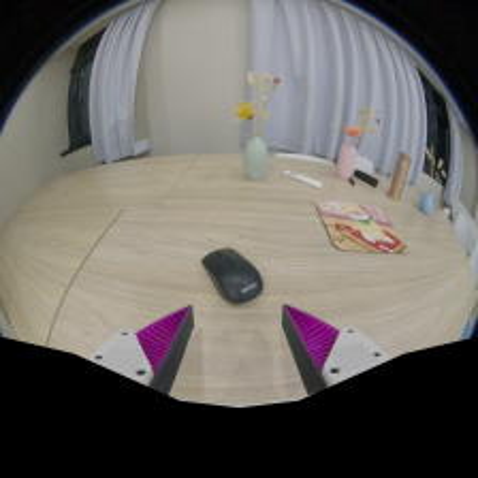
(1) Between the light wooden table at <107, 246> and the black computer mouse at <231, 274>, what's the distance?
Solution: 27.3 centimetres
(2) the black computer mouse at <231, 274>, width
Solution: 5.8 centimetres
